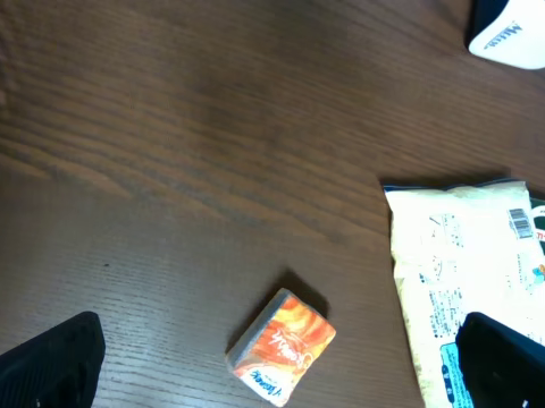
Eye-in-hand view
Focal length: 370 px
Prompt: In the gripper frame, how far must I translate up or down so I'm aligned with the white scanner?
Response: 6.8 centimetres up

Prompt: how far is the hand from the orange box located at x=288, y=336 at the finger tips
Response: roughly 19.2 centimetres

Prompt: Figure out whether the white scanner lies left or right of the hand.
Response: right

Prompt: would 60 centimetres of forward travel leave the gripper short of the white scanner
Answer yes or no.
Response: no

